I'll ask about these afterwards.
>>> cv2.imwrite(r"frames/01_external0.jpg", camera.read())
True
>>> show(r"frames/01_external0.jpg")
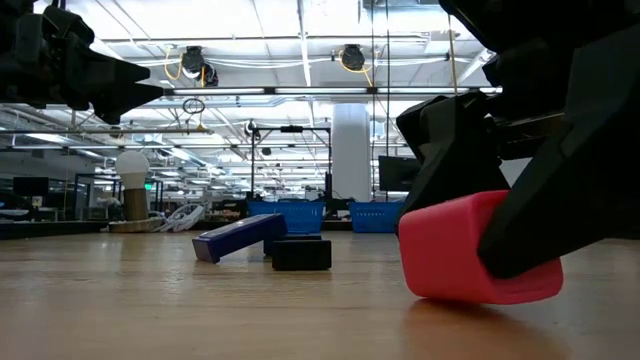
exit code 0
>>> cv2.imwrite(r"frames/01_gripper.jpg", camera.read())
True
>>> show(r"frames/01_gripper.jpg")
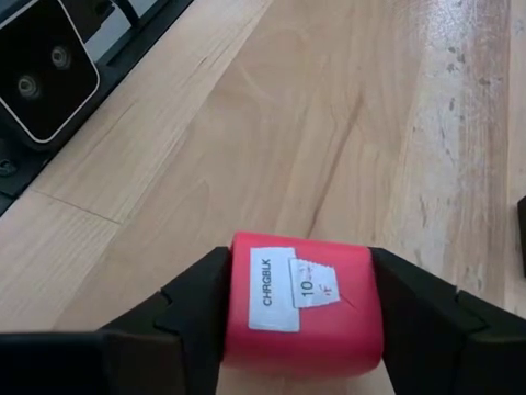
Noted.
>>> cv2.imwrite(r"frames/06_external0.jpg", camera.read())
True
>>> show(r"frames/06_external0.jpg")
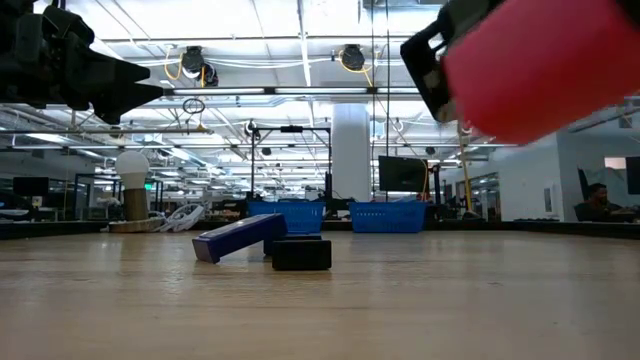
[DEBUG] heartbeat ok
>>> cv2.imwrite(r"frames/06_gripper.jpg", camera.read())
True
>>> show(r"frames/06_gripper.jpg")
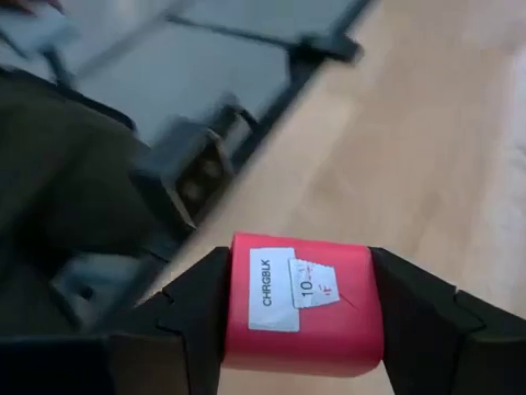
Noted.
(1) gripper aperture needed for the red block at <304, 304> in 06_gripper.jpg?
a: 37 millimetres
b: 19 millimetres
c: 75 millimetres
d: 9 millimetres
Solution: a: 37 millimetres
